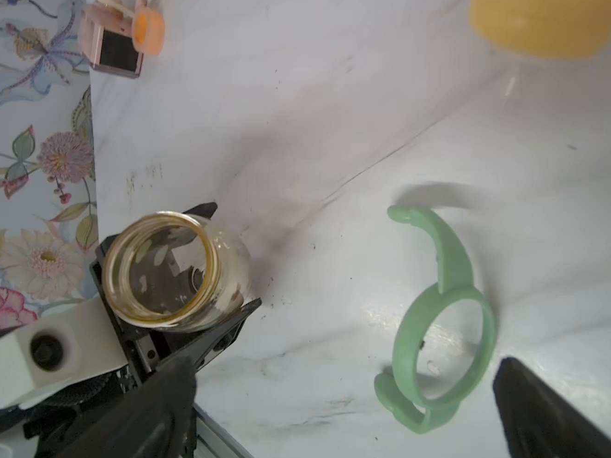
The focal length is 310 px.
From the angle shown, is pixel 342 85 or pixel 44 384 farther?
pixel 342 85

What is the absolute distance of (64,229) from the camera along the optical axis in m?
0.68

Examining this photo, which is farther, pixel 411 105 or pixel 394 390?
pixel 394 390

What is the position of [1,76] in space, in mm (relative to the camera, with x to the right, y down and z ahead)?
(-507, -242, 570)

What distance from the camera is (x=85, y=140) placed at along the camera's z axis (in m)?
0.67

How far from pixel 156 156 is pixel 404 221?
0.38 metres

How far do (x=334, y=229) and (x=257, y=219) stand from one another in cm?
9.7

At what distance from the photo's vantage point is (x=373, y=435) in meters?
0.25

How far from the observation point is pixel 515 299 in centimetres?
16.5

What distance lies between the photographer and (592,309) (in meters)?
0.14

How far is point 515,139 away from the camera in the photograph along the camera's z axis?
0.15m

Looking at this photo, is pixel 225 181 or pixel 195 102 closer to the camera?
pixel 225 181

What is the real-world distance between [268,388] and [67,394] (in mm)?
170

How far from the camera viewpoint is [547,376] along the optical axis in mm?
160

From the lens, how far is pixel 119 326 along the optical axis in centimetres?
23.3

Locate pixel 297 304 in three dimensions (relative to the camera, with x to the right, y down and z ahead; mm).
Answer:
(-5, 62, 288)

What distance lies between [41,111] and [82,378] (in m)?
0.61

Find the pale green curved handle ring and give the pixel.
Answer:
(450, 253)
